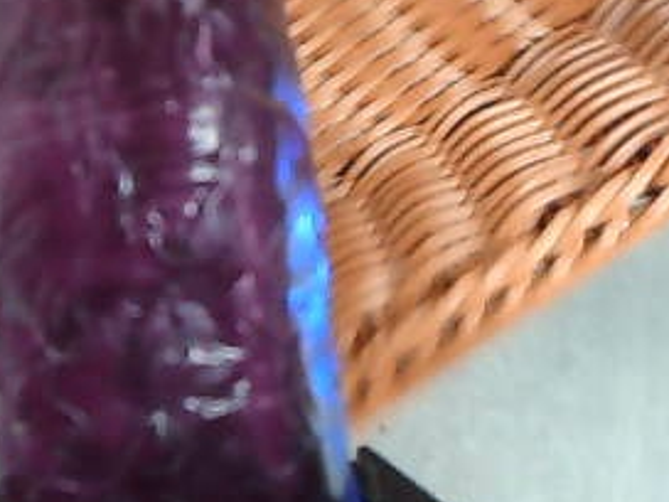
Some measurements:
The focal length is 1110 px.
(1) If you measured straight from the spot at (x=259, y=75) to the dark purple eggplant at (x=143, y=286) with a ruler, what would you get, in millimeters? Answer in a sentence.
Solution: The Euclidean distance from the spot at (x=259, y=75) to the dark purple eggplant at (x=143, y=286) measures 21 millimeters.
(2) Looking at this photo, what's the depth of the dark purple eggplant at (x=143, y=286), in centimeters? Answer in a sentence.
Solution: The dark purple eggplant at (x=143, y=286) sits 9.3 centimeters from the camera.
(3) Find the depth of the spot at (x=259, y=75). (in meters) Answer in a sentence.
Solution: The z-distance from the camera to the spot at (x=259, y=75) is 0.096 meters.
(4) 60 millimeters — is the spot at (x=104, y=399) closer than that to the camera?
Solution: No.
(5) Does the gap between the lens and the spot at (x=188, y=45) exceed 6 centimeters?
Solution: Yes.
